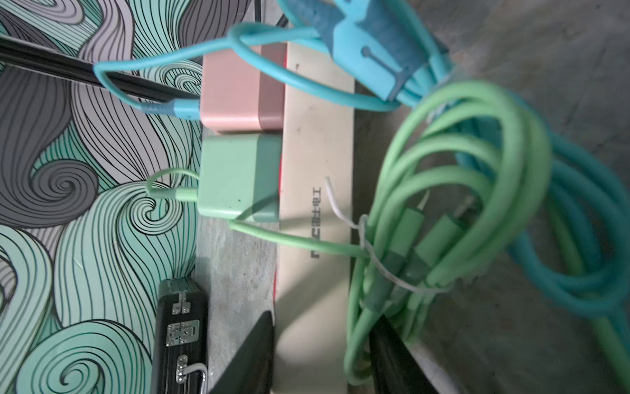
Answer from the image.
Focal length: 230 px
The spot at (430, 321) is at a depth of 8.9cm.
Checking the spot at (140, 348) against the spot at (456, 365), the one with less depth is the spot at (456, 365).
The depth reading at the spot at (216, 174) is 10.6cm.
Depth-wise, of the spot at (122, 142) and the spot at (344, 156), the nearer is the spot at (344, 156).
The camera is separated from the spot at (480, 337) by 7.6cm.
